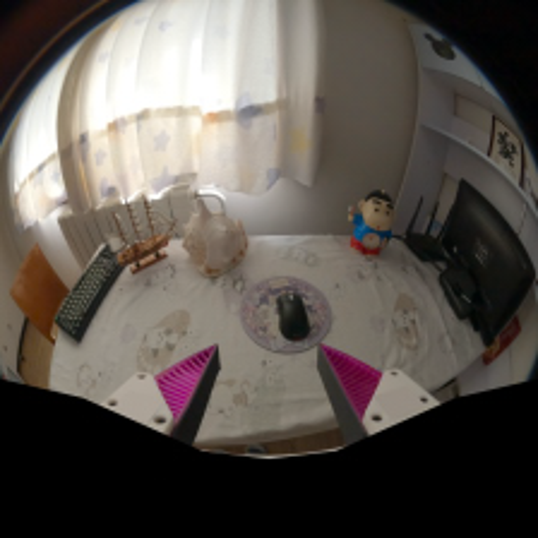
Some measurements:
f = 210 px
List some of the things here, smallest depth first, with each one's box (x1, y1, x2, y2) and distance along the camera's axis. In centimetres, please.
black computer mouse: [276, 293, 310, 341], 46.1 cm
round purple mouse pad: [240, 276, 331, 353], 50.4 cm
wooden model ship: [113, 197, 178, 274], 52.4 cm
large white seashell: [183, 197, 247, 279], 52.9 cm
cartoon boy figurine: [348, 190, 394, 255], 57.4 cm
black router: [404, 197, 447, 262], 69.8 cm

